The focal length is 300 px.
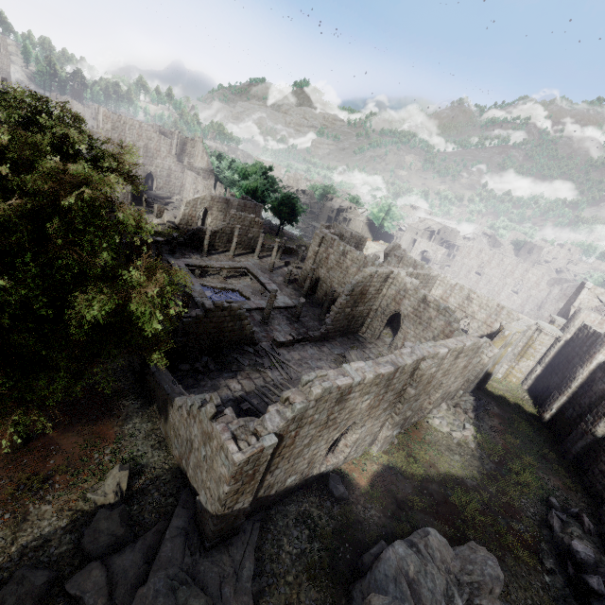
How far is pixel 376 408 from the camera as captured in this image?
13.9 m

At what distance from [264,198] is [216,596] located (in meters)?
59.1

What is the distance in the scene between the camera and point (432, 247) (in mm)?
75188

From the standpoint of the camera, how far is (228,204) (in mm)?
48562

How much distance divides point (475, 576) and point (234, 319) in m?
15.9

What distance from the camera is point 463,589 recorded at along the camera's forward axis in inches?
395

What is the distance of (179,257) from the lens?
32.0m

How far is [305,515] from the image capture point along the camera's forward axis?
1280 cm

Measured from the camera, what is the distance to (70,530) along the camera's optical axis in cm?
1033

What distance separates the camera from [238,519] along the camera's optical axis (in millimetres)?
10461

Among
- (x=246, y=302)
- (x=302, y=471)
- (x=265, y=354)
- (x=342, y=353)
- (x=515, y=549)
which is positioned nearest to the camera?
(x=302, y=471)

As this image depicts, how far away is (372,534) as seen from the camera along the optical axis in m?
12.7

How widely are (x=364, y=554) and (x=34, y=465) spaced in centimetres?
1338

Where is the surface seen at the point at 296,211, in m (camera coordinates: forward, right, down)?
(58.25, -1.18, -17.57)

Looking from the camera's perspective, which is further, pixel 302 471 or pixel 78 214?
pixel 302 471

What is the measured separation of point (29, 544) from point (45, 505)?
1263mm

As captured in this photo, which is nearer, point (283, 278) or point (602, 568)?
point (602, 568)

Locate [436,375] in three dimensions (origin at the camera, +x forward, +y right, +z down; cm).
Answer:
(1698, 751, 411)

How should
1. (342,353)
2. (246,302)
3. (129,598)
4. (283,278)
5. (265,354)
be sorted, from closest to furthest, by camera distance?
1. (129,598)
2. (265,354)
3. (342,353)
4. (246,302)
5. (283,278)

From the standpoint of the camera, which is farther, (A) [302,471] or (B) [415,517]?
(B) [415,517]

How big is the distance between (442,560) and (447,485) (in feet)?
18.9

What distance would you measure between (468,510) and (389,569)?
6659mm

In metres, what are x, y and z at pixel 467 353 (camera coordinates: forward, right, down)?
(18.55, 10.11, 3.10)
